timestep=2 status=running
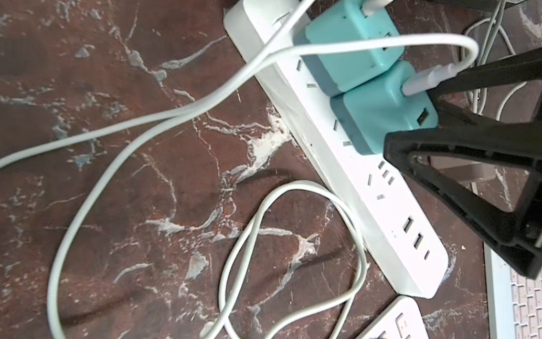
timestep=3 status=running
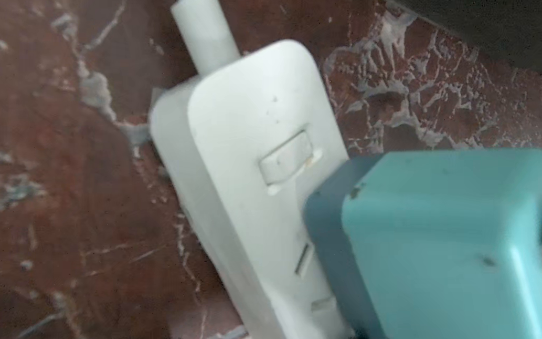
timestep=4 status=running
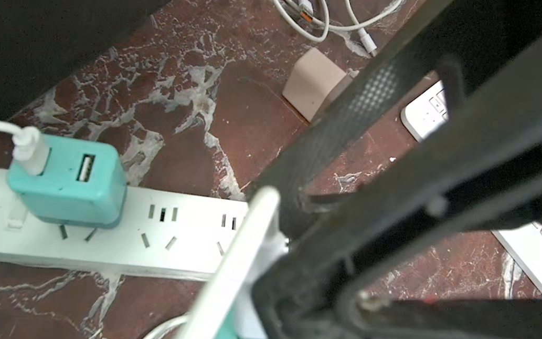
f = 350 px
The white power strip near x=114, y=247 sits 19 cm from the camera.
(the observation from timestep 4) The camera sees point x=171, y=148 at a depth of 24 cm.
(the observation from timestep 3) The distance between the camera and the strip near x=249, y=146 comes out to 8 cm.
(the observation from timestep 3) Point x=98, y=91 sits 9 cm from the camera.
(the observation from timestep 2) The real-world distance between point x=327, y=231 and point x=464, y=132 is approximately 11 cm.
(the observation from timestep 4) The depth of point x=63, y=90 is 23 cm.
